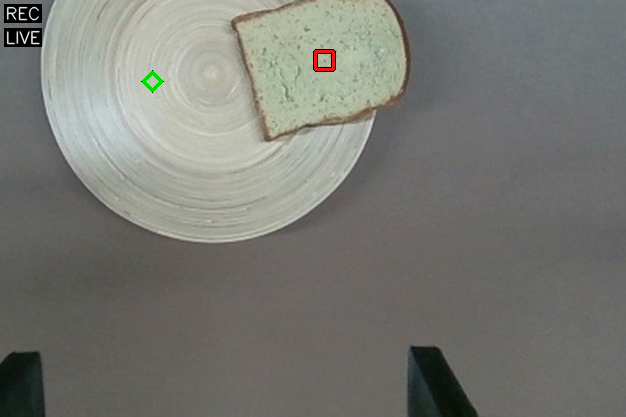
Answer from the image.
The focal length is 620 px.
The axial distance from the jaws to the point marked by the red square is 0.378 m.
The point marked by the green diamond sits 0.441 m from the gripper's fingertips.
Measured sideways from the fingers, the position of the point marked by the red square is 0.058 m right.
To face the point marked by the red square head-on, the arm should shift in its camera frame up.
